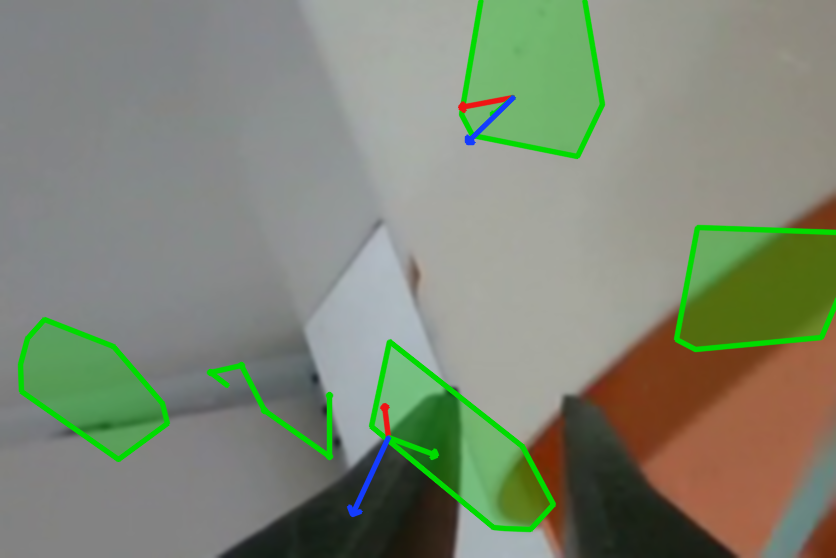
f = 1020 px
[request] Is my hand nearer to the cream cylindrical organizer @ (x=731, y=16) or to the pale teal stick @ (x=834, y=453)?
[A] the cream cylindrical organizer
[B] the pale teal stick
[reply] [A]
